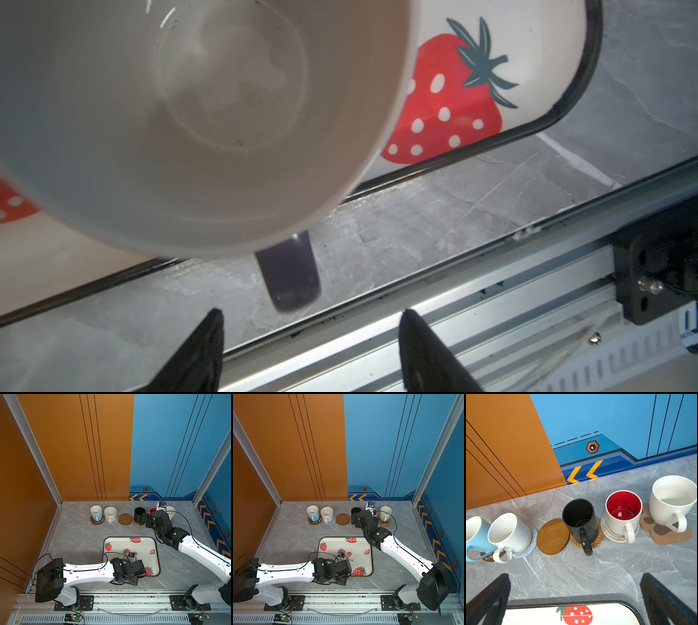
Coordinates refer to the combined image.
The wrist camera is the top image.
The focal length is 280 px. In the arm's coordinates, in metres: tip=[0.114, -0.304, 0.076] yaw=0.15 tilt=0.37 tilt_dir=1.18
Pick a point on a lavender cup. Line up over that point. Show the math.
Lavender cup: at (163, 84)
Where the gripper would land: (288, 245)
Gap right in the picture ≈ -0.053 m
Gap up in the picture ≈ 0.078 m
Picture right, in the arm's axes = (cos(yaw), sin(yaw)) = (cos(0.15), sin(0.15)) = (0.989, 0.149)
Picture up, in the arm's axes = (-sin(yaw), cos(yaw)) = (-0.149, 0.989)
Move = gap right × picture right + gap up × picture up = -0.053 × (0.989, 0.149) + 0.078 × (-0.149, 0.989) = (-0.064, 0.069) m
Target = tip + move = (0.114, -0.304) + (-0.064, 0.069) = (0.050, -0.235) m
Distance to move = √((-0.064)² + 0.069²) = 0.094 m
Lined up to begin with (within 0.02 m)? 0.094 ≥ 0.02, so no
